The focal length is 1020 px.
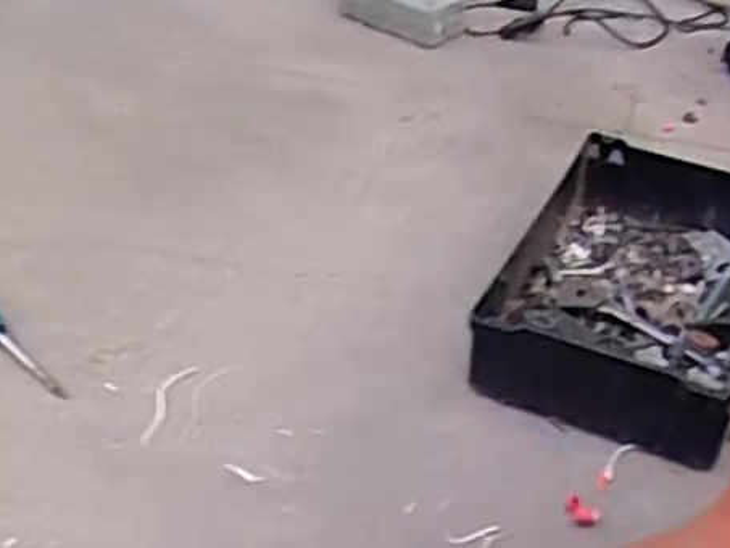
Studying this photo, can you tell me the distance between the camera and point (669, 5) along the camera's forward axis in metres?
1.400

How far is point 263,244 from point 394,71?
1.215 feet

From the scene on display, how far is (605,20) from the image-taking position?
1385 mm

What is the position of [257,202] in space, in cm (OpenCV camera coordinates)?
(-11.0, -7.3, 105.5)

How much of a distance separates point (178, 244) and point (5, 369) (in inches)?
8.00

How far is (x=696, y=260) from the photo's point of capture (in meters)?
0.955

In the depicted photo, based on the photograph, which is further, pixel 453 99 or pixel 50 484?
pixel 453 99

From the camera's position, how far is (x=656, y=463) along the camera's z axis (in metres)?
0.780

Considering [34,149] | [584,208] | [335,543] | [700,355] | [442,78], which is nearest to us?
[335,543]

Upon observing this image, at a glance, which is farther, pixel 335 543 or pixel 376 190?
pixel 376 190

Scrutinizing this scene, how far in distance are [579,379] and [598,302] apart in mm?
126

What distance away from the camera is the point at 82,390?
849 mm

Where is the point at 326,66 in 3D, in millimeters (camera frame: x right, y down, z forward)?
(-47, -253, 1255)

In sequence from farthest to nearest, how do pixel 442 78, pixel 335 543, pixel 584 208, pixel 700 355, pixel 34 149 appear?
pixel 442 78 > pixel 34 149 > pixel 584 208 > pixel 700 355 > pixel 335 543

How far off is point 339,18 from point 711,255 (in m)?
0.630

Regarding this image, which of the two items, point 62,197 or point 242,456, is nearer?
point 242,456

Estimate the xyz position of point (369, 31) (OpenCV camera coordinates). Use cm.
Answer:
(0.6, -31.7, 134.0)

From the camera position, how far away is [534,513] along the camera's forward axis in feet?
2.456

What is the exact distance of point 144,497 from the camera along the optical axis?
763 millimetres

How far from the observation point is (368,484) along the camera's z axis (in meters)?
0.773

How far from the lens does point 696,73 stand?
127.2 centimetres

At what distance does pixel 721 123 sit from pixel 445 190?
0.353 m

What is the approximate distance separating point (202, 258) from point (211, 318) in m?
0.086
